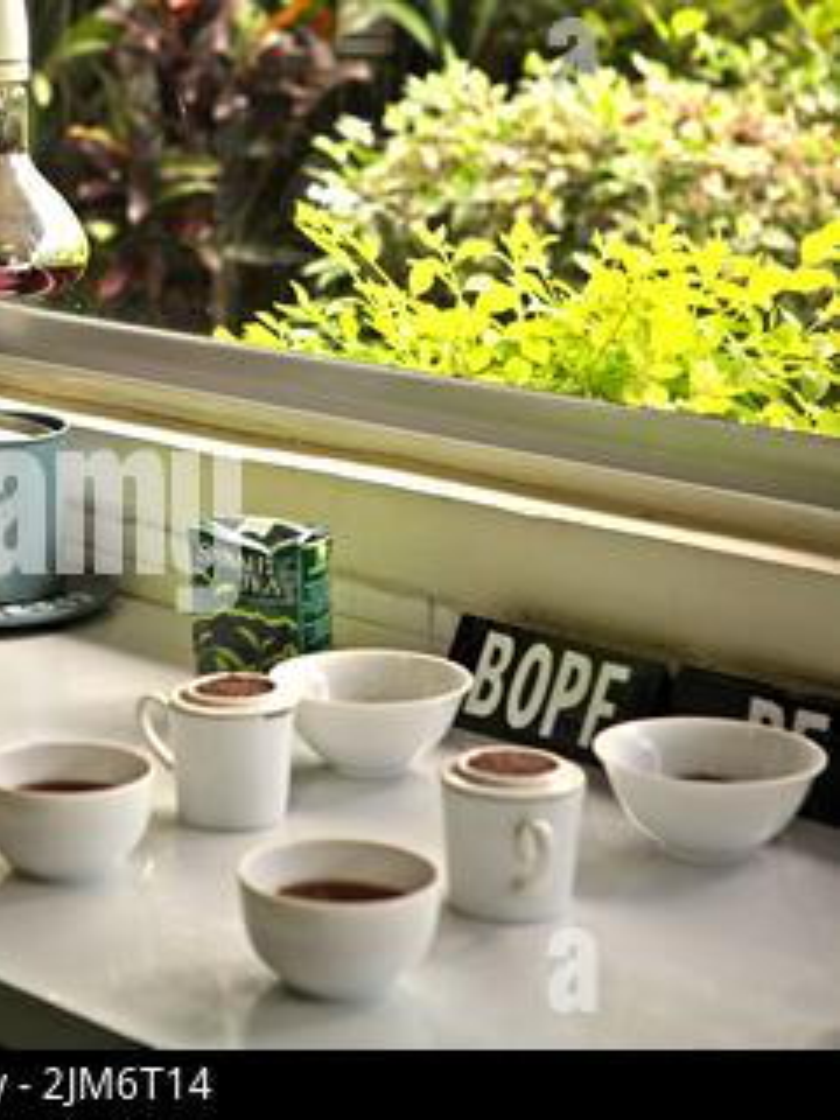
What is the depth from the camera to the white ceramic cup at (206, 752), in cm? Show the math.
Edges: (136, 719), (295, 719)
Actual span across the line of sight ≈ 10.5 cm
Span in the image = 295 − 136 = 159 px
Focal length ≈ 2580 px
Depth = focal length × actual span / span in the image = 2580 × 10.5 / 159 = 170.4 cm
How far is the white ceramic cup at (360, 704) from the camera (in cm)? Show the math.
Edges: (272, 677), (473, 677)
Actual span across the line of sight ≈ 14.0 cm
Span in the image = 473 − 272 = 201 px
Depth = focal length × actual span / span in the image = 2580 × 14.0 / 201 = 179.7 cm
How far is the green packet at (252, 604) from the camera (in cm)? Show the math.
Edges: (263, 516), (263, 672)
Actual span across the line of sight ≈ 11.7 cm
Span in the image = 672 − 516 = 156 px
Depth = focal length × actual span / span in the image = 2580 × 11.7 / 156 = 193.5 cm
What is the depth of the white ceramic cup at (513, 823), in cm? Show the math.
Edges: (513, 745), (513, 923)
Actual span across the line of sight ≈ 10.5 cm
Span in the image = 923 − 745 = 178 px
Depth = focal length × actual span / span in the image = 2580 × 10.5 / 178 = 152.2 cm
